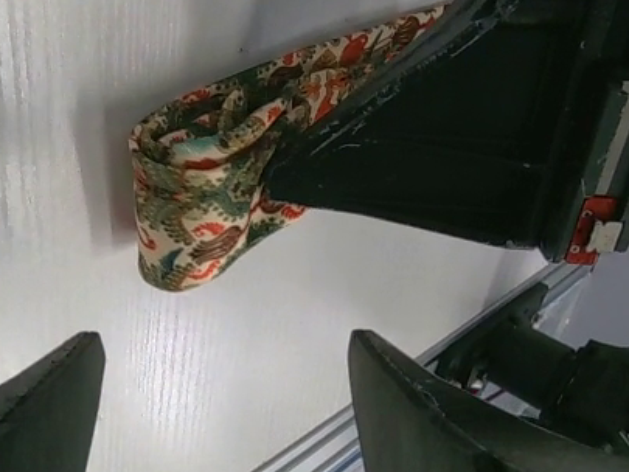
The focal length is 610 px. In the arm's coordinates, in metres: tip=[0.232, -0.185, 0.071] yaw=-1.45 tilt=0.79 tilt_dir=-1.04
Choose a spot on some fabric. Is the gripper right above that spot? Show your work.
Fabric: pixel (202, 149)
Spot straight below the gripper: (84, 243)
Gap right in the image ≈ 0.027 m
Gap up in the image ≈ 0.030 m
Image right, in the arm's axes = (cos(yaw), sin(yaw)) = (cos(-1.45), sin(-1.45)) = (0.121, -0.993)
Image up, in the arm's axes = (-sin(yaw), cos(yaw)) = (0.993, 0.121)
Move = gap right × image right + gap up × image up = 0.027 × (0.121, -0.993) + 0.030 × (0.993, 0.121) = (0.033, -0.023) m
Goal = tip + move = (0.232, -0.185) + (0.033, -0.023) = (0.265, -0.208) m
Distance to move = √(0.033² + (-0.023)²) = 0.040 m
Lined up (within 0.02 m)? 0.040 ≥ 0.02, so no
